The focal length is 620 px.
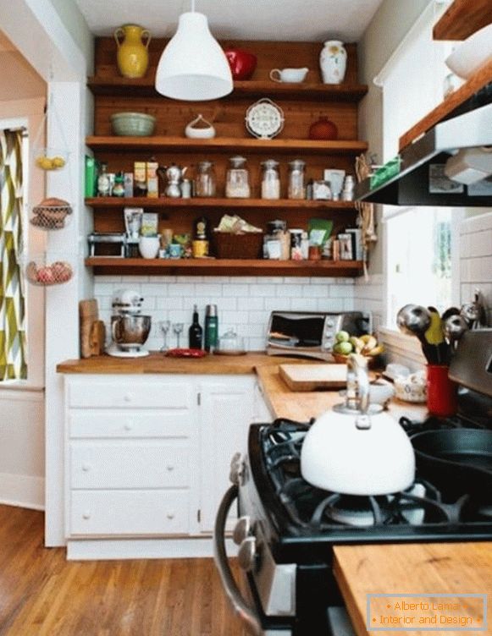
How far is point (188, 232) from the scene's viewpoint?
3.65 m

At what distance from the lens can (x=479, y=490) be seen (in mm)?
1094

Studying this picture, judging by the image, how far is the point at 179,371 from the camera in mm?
2965

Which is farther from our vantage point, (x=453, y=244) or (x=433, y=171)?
(x=453, y=244)

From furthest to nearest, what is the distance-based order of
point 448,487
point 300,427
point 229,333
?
point 229,333 → point 300,427 → point 448,487

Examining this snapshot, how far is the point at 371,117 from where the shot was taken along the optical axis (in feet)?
11.0

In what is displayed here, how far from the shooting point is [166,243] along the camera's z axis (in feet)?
11.7

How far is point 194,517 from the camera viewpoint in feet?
9.89

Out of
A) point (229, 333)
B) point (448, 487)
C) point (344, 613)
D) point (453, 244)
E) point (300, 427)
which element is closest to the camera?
point (344, 613)

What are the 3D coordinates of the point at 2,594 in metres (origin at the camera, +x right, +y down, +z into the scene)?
(-1.03, 1.16, 2.61)

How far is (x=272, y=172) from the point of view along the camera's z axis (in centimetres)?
347

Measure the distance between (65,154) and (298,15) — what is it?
1412 millimetres

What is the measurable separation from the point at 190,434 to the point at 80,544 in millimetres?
755

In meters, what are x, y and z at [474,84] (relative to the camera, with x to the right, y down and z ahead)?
(0.46, -0.47, 1.24)

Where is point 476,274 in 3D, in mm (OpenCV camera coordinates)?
(759, -144, 2047)

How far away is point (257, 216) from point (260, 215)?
0.07 ft

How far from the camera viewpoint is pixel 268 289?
3.71 meters

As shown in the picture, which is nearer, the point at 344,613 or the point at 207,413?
the point at 344,613

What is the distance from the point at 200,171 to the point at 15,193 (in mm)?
1186

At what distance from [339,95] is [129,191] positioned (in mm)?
1307

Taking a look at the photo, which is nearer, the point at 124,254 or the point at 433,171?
the point at 433,171

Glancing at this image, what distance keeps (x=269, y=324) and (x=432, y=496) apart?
2.46m

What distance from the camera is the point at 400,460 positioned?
1.00 m
